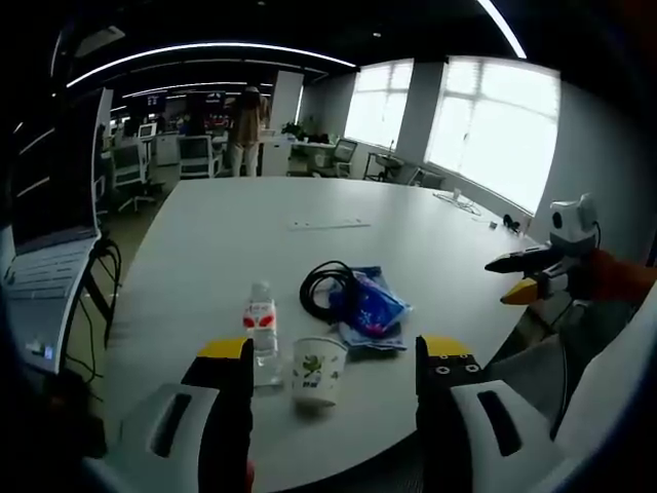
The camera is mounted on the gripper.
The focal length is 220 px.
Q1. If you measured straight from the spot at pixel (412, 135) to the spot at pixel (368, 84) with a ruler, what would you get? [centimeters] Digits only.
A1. 185.4

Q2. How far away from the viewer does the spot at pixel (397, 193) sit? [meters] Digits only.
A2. 1.261

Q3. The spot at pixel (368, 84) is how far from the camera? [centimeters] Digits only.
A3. 354.1

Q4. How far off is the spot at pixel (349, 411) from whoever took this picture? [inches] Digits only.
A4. 8.8

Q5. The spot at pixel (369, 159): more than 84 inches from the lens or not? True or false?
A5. true

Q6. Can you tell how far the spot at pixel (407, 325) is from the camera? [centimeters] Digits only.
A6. 37.7

